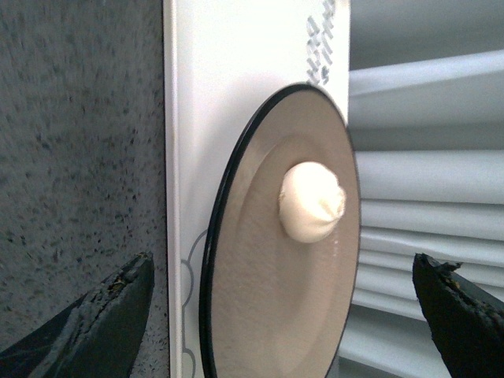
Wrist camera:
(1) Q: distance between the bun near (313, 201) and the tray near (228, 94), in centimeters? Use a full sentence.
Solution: The distance of the bun from the tray is about 9.2 cm.
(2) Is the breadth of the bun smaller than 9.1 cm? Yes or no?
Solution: yes
